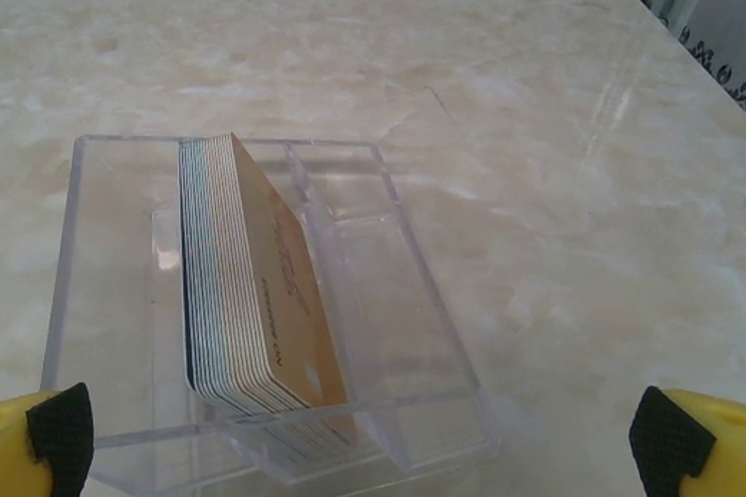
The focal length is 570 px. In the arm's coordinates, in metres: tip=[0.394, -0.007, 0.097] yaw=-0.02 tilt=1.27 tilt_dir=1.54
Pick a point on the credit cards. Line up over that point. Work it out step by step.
Credit cards: at (251, 287)
Where the gripper would land: below the image
Error right in the image ≈ -0.025 m
Error up in the image ≈ 0.040 m
Image right, in the arm's axes = (cos(yaw), sin(yaw)) = (cos(-0.02), sin(-0.02)) = (1.000, -0.020)
Image up, in the arm's axes = (-sin(yaw), cos(yaw)) = (0.020, 1.000)
Move = error right * image right + error up * image up = -0.025 * (1.000, -0.020) + 0.040 * (0.020, 1.000) = (-0.024, 0.041) m
Target = tip + move = (0.394, -0.007) + (-0.024, 0.041) = (0.370, 0.034) m
Distance to move = sqrt((-0.024)^2 + 0.041^2) = 0.048 m
Lined up before moving (within 0.02 m)? 0.048 >= 0.02, so no
